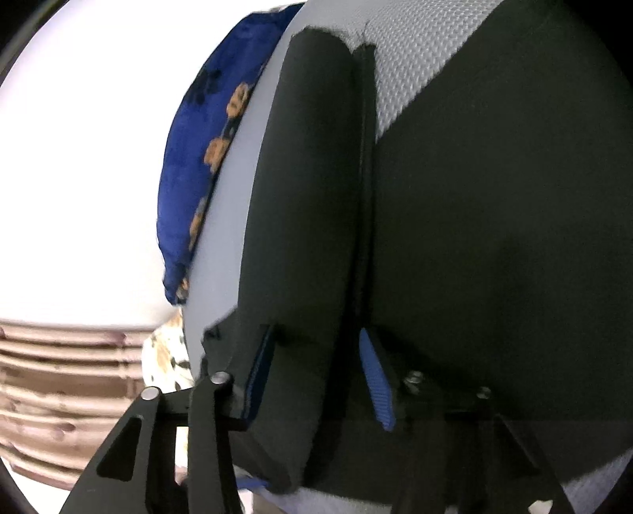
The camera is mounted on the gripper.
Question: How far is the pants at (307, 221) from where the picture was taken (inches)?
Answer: 4.9

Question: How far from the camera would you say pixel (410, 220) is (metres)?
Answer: 0.102

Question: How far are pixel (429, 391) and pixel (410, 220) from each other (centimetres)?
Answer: 7.1

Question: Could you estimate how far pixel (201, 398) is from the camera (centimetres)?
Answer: 6.3

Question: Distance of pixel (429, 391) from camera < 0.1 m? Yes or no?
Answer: yes

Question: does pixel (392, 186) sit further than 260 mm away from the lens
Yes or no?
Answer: no

